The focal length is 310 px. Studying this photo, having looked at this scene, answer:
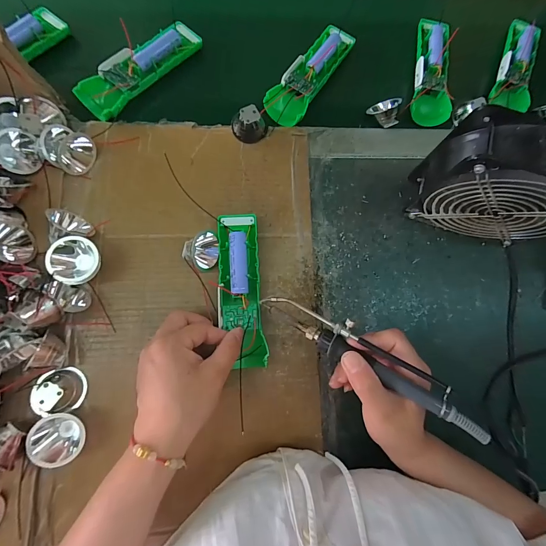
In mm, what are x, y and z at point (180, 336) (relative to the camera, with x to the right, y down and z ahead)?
(-76, 52, 273)

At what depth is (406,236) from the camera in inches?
14.17

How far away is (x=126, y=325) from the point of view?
0.341m

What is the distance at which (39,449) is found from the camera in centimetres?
29.5

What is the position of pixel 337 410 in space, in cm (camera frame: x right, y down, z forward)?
(7.1, 14.6, 34.0)

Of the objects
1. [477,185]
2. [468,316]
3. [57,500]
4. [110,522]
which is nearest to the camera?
[110,522]

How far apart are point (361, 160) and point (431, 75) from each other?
0.431 feet

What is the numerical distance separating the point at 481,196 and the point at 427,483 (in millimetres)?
250

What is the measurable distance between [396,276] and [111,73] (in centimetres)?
40.1

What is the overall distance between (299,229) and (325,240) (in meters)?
0.034

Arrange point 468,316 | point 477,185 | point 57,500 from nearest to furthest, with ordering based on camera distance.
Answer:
point 477,185 → point 57,500 → point 468,316

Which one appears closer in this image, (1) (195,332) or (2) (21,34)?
(1) (195,332)

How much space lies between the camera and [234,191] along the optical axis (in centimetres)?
36.0

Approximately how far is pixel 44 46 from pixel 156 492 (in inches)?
18.82

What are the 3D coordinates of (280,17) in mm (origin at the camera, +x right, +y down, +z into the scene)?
(11, -351, 406)

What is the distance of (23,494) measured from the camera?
1.005 ft

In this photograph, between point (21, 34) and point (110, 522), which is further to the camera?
point (21, 34)

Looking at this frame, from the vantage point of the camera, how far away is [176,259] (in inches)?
13.61

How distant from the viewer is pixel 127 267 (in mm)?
349

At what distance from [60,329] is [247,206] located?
22.5 centimetres

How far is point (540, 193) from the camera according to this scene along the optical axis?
0.791 feet

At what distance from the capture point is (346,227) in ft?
1.191
